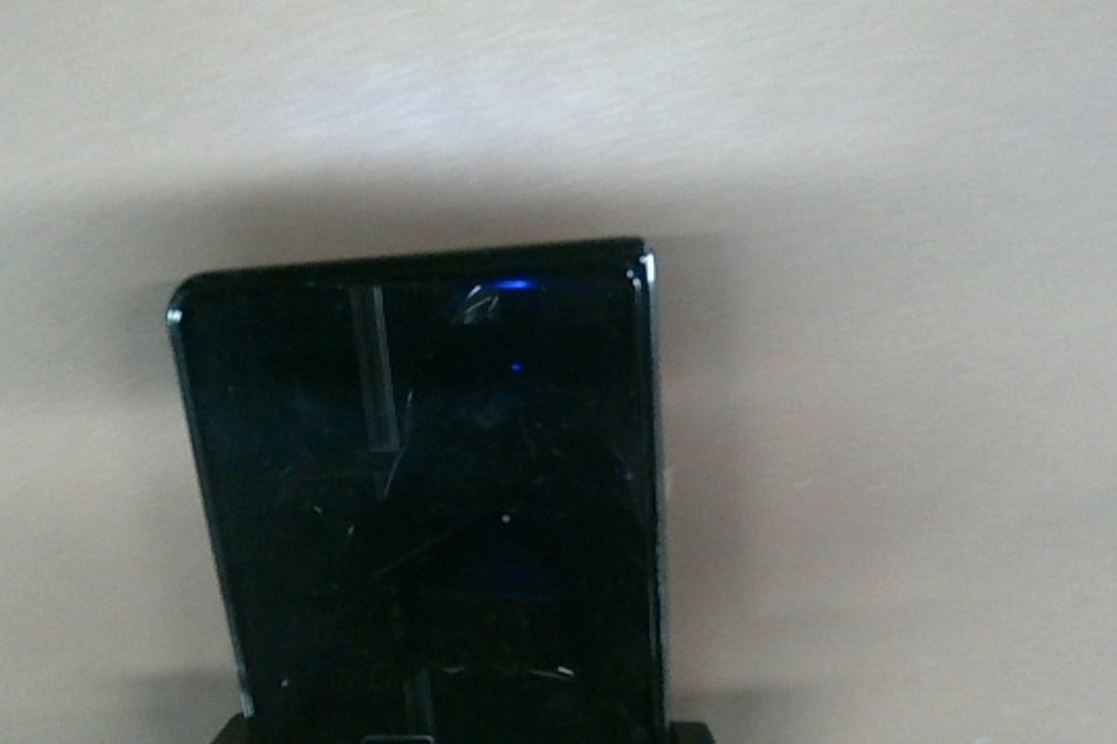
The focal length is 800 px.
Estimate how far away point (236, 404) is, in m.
0.119
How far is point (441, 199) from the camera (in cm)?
12.5
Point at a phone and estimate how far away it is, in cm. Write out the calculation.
Position in the image: (427, 428)
Endpoints: (229, 606), (661, 592)
Span in pixels = √((661 − 229)² + (606 − 592)²) = 432 px
Actual span ≈ 7.0 cm
Distance = focal length × actual span / span in pixels = 800 × 7.0 / 432 = 13.0 cm
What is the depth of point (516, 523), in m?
0.124
